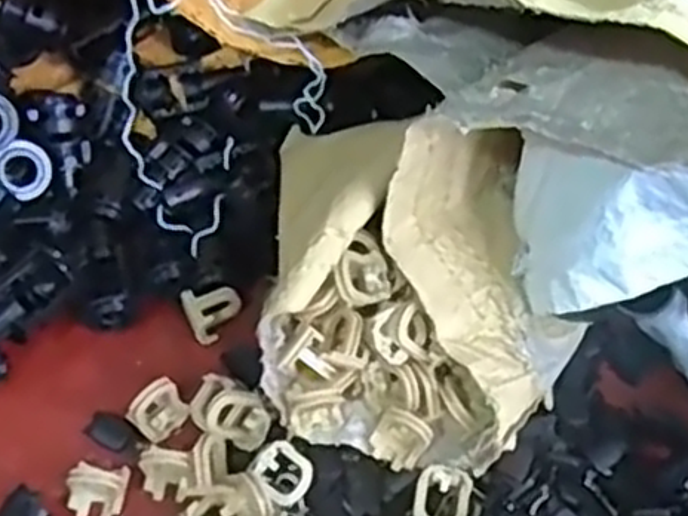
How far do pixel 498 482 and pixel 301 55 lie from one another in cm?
20.1

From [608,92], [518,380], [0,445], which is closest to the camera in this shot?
[608,92]

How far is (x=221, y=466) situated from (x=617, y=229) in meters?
0.187

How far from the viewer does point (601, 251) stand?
35.1 cm

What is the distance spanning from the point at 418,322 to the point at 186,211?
0.409 ft

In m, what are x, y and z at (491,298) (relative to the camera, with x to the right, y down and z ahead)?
(0.062, 0.017, 0.398)

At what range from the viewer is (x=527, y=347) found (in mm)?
394

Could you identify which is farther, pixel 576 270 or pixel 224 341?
pixel 224 341

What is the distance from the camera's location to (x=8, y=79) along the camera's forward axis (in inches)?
19.05

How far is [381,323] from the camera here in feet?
1.268

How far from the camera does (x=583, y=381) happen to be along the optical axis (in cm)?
41.4

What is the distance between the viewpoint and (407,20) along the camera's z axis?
413mm

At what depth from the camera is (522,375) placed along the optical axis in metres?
0.383

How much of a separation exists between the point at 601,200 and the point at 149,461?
0.679 feet

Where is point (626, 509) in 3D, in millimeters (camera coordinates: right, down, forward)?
(114, 102, 383)

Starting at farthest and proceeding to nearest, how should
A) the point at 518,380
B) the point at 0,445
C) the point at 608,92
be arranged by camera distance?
the point at 0,445 > the point at 518,380 > the point at 608,92

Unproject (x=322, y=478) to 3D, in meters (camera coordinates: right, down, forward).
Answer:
(-0.009, 0.092, 0.402)

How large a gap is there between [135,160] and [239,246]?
71 mm

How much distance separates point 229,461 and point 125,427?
0.051 metres

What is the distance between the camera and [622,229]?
1.124ft

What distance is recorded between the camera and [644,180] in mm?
329

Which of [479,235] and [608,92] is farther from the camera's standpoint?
[479,235]
